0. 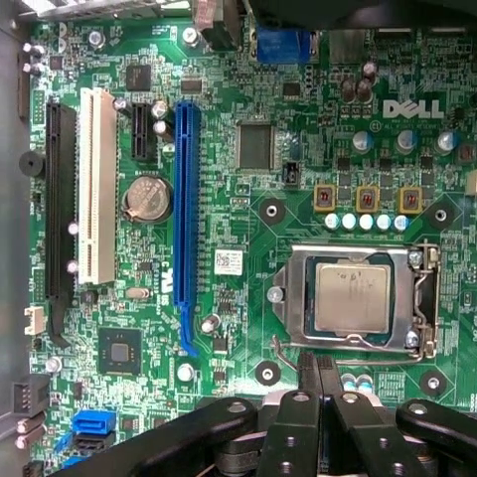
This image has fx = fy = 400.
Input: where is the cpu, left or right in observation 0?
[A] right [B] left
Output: [A] right
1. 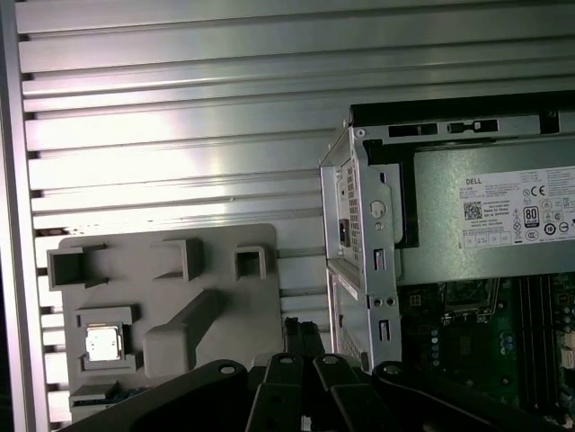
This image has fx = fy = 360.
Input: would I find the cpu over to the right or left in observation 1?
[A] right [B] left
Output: [B] left
